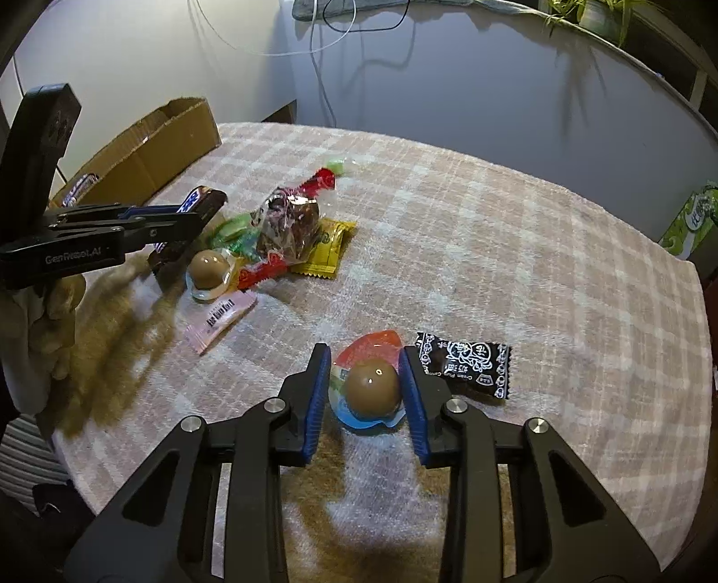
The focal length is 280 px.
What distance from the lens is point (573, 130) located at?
396mm

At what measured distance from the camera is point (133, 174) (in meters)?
0.20

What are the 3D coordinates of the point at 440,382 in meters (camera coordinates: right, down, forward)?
(0.029, 0.032, 0.092)

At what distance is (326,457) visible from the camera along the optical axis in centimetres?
11.0

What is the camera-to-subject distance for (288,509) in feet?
0.31

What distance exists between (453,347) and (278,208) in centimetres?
11.9

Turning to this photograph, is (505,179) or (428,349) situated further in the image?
(505,179)

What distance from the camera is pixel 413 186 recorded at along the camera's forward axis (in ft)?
0.66

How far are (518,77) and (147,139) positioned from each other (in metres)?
0.65

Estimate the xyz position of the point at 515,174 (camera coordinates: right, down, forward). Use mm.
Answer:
(143, -106, 208)

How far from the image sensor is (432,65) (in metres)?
0.44

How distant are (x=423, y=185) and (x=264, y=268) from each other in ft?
0.44

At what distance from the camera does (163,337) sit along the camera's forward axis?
145 millimetres

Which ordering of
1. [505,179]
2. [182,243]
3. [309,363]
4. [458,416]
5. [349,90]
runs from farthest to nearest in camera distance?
[349,90] → [505,179] → [182,243] → [309,363] → [458,416]

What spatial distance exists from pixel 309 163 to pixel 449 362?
20.2cm

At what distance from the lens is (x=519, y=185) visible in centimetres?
19.9

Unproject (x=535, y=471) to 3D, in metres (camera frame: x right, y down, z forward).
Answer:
(0.045, 0.047, 0.049)

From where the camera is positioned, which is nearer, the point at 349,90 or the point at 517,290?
the point at 517,290

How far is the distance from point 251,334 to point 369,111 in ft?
2.25

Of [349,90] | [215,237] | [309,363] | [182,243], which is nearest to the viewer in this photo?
[309,363]

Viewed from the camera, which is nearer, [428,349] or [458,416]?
[458,416]

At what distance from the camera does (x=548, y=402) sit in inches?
4.39

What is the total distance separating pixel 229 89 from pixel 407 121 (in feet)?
1.43
